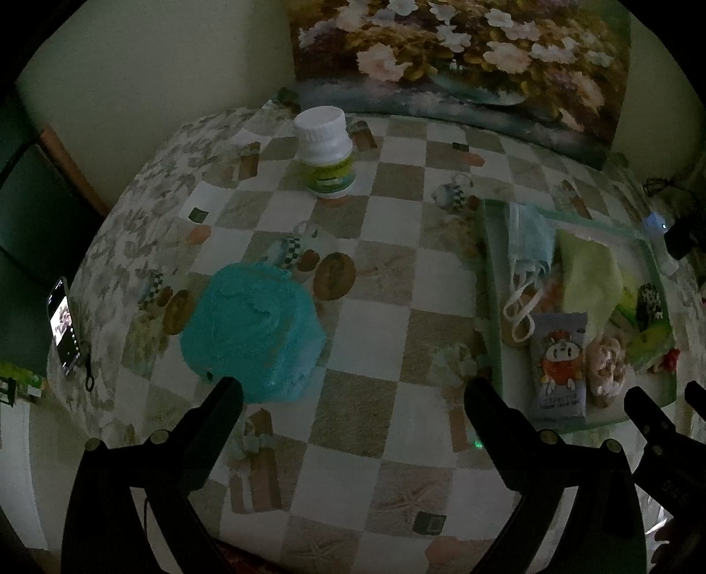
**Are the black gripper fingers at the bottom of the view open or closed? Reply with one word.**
Open

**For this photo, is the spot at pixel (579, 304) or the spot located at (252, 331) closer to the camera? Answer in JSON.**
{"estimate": "spot located at (252, 331)"}

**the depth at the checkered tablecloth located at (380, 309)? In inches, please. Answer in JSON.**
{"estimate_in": 9.3}

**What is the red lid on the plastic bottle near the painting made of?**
The lid is white, not red.

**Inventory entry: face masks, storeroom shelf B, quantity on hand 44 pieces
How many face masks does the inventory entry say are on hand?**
The entry lists 44 pieces on hand.

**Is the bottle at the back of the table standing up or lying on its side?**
Standing upright

